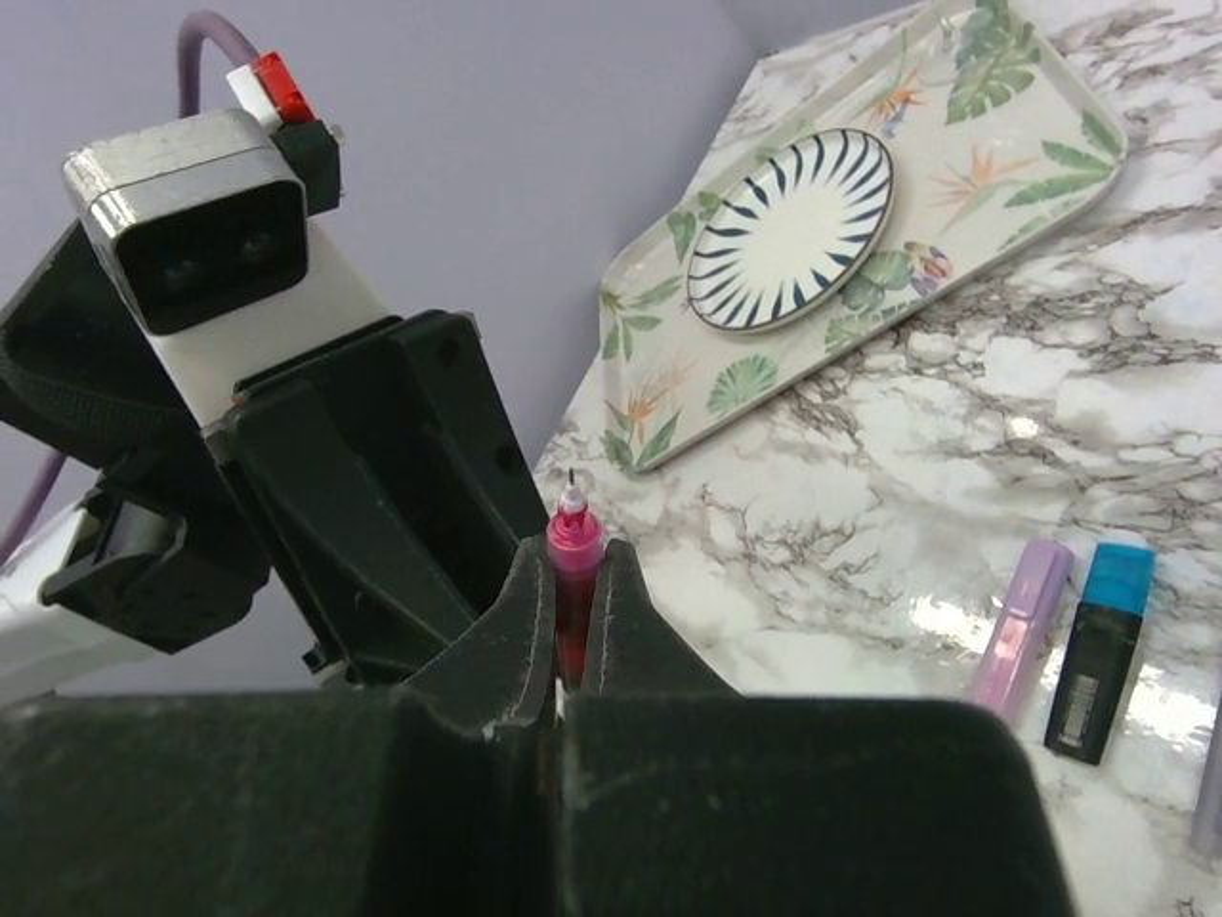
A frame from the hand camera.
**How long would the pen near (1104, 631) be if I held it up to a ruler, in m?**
Roughly 0.104 metres.

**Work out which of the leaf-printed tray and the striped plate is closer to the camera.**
The leaf-printed tray.

